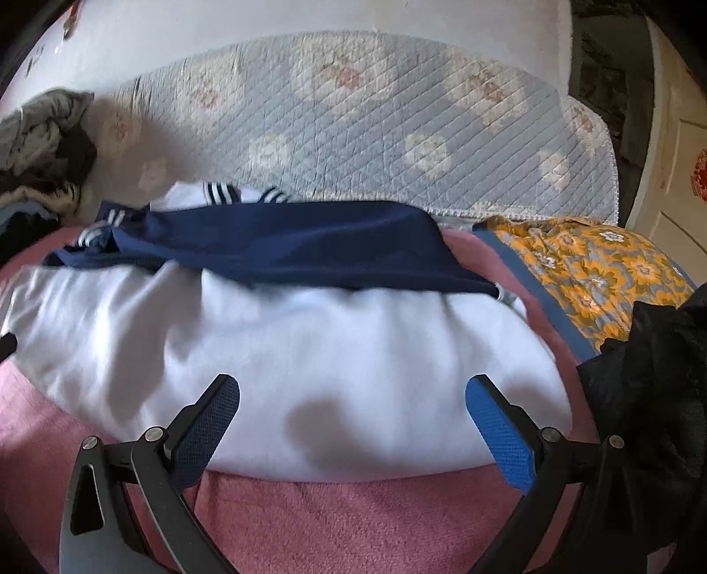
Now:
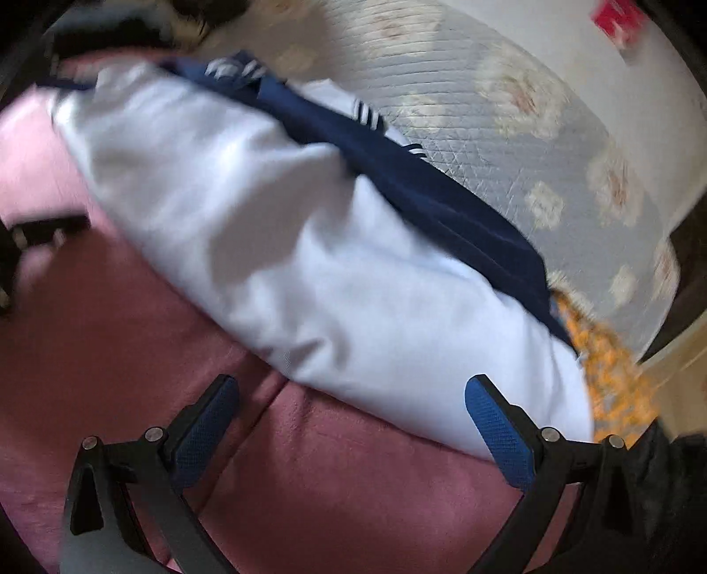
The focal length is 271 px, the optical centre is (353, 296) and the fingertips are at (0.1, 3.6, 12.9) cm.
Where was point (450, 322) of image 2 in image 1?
[291, 365]
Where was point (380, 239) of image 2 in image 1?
[230, 317]
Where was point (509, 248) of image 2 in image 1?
[381, 231]
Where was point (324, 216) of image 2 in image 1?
[177, 330]
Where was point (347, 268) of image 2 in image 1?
[195, 366]
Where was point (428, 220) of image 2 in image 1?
[264, 273]
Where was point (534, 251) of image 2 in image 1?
[419, 211]
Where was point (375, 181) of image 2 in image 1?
[212, 268]
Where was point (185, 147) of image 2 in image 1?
[81, 331]
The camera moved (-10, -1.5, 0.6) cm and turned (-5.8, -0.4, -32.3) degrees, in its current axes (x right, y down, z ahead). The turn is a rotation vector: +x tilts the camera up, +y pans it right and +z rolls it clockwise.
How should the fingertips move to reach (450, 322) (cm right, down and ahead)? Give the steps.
Match in image 1: (291, 365)
Lens distortion: small
With the camera's turn undone = (291, 365) rotated by (5.8, 0.4, 32.3) degrees = (274, 295)
Disparity in x = 274 - 450 = -176 px
Pixels from centre = 274 - 353 = -79 px
Depth = (focal length * move right - pixels from centre * move ahead) / disparity = (271 * (-10) - (-79) * 0.6) / (-176) = (-2710 - (-47.4)) / (-176) = -2662.6 / (-176) = 15.1 cm
Right of the camera ~ 5.7 cm
Down from the camera ~ 1.5 cm
From the fingertips = (right, down, depth) - fingertips = (5.7, 1.5, 15.1) - (0.1, 3.6, 12.9) = (5.6, -2.1, 2.2) cm
Between the fingers? no
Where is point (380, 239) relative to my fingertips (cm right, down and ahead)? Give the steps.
Match in image 1: (230, 317)
Lens distortion: small
With the camera's turn undone = (230, 317) rotated by (5.8, 0.4, 32.3) degrees = (246, 222)
Disparity in x = 246 - 380 = -134 px
Pixels from centre = 246 - 353 = -107 px
Depth = (focal length * move right - pixels from centre * move ahead) / disparity = (271 * (-10) - (-107) * 0.6) / (-134) = (-2710 - (-64.2)) / (-134) = -2645.8 / (-134) = 19.7 cm
Right of the camera = (x - centre x) * depth / focal length = (380 - 353) * 19.7 / 271 = 2.0 cm
Down from the camera = (y - centre y) * depth / focal length = (239 - 296) * 19.7 / 271 = -4.1 cm
From the fingertips = (right, down, depth) - fingertips = (2.0, -4.1, 19.7) - (0.1, 3.6, 12.9) = (1.9, -7.7, 6.8) cm
Between the fingers? no
